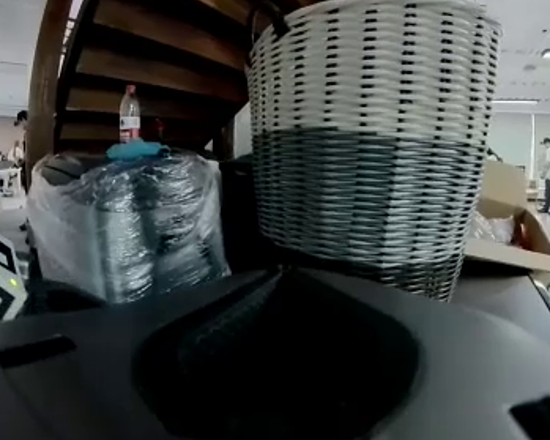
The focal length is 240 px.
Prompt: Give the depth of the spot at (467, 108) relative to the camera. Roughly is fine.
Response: Depth: 17 centimeters.

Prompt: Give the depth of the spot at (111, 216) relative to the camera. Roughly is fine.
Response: Depth: 53 centimeters.

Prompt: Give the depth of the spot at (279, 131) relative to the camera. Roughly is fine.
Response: Depth: 28 centimeters.

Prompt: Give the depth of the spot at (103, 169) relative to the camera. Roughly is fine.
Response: Depth: 51 centimeters.

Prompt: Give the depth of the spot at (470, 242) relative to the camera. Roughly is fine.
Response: Depth: 56 centimeters.

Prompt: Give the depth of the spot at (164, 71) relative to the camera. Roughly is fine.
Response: Depth: 114 centimeters.

